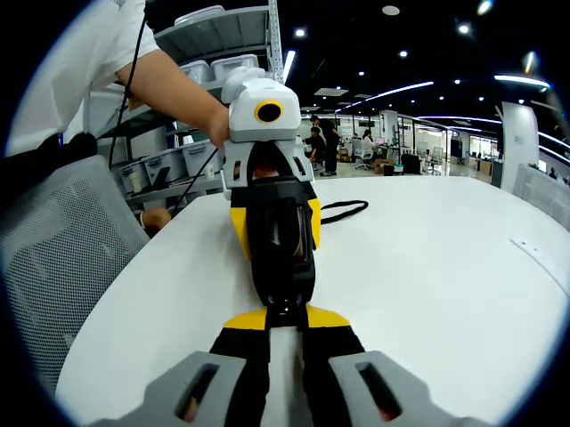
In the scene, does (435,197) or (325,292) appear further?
(435,197)

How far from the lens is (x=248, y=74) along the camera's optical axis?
0.145 m

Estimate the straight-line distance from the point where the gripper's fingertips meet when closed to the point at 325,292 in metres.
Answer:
0.030

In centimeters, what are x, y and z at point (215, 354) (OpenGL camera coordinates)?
(-2.8, -5.2, -5.5)

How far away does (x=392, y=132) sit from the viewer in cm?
470.4

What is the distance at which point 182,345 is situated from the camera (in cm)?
9.4

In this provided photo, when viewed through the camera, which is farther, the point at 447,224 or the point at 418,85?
the point at 418,85

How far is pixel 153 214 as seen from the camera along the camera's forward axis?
0.762m

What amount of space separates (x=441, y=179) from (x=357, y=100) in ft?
19.561

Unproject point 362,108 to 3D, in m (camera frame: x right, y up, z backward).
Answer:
(2.449, 3.631, -5.049)

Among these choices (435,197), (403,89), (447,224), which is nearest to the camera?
(447,224)

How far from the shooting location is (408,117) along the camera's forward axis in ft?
15.180

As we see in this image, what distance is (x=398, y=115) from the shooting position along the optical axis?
4690 mm

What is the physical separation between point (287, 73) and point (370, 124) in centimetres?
323.5

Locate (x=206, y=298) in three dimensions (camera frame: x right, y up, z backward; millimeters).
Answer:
(-71, -68, -141)

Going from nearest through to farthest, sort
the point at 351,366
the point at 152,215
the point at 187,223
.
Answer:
the point at 351,366, the point at 187,223, the point at 152,215

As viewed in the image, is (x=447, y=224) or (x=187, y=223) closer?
(x=447, y=224)

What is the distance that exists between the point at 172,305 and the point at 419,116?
7141 mm

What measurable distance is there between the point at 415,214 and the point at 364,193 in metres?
0.137

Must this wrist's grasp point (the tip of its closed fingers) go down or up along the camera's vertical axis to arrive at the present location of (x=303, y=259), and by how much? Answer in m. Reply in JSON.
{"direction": "up", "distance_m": 0.036}

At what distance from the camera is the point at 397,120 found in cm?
461.4

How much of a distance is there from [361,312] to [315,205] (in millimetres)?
115

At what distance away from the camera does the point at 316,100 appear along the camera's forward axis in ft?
16.705

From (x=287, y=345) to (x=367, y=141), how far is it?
17.161ft

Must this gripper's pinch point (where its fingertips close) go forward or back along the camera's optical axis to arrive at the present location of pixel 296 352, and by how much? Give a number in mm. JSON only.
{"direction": "back", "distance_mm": 32}

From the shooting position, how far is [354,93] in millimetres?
4394

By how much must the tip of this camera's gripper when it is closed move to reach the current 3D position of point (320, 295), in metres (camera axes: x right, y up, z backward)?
(0.021, 0.001, -0.013)
